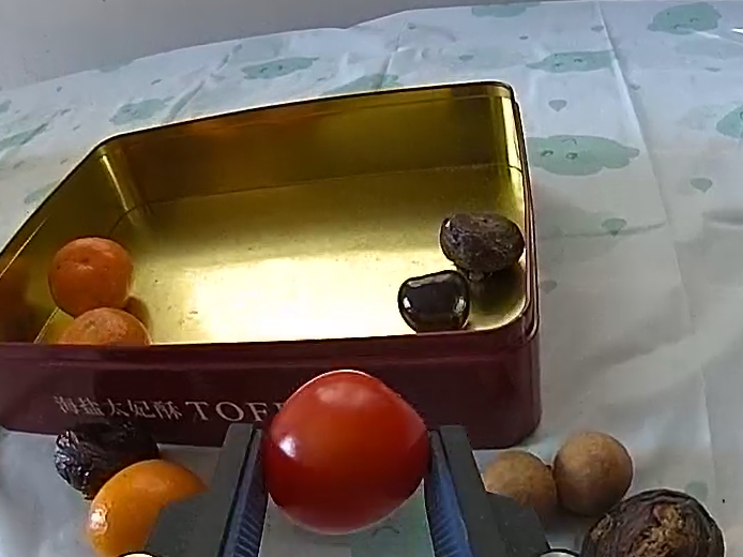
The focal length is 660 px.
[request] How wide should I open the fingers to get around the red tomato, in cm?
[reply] 2.7
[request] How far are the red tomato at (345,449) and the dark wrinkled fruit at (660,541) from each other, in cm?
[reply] 8.9
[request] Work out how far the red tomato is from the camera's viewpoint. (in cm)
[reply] 10.7
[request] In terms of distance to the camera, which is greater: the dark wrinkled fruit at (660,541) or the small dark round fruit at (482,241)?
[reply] small dark round fruit
